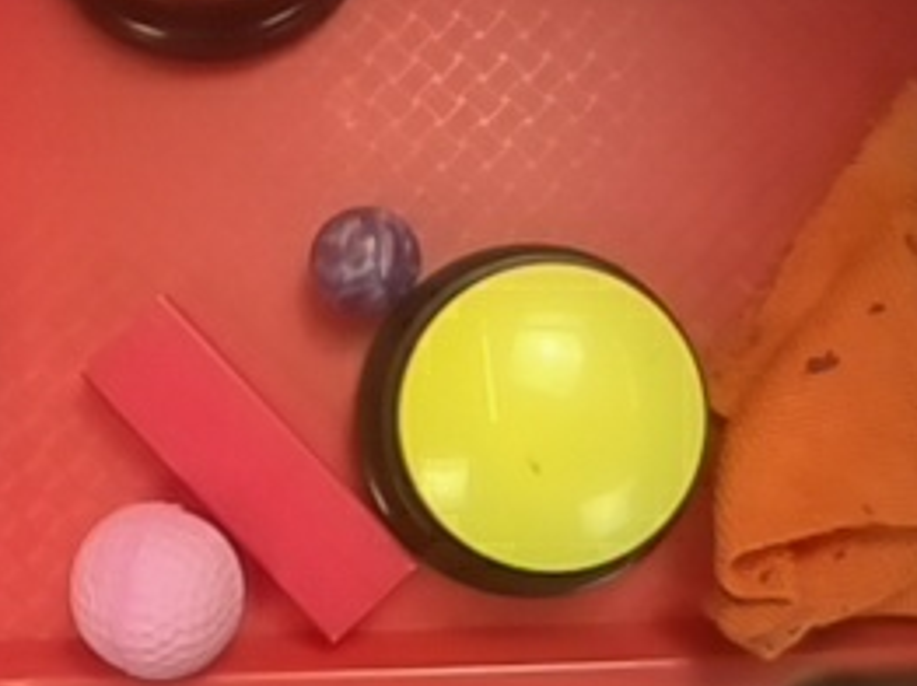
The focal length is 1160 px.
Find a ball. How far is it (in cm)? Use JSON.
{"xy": [362, 257], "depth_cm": 27.8}
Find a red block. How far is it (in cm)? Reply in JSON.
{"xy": [246, 463], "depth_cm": 28.1}
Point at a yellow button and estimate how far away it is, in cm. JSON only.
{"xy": [547, 411], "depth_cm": 25.9}
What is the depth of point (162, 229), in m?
0.298
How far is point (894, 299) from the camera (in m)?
0.271
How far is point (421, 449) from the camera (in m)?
0.261
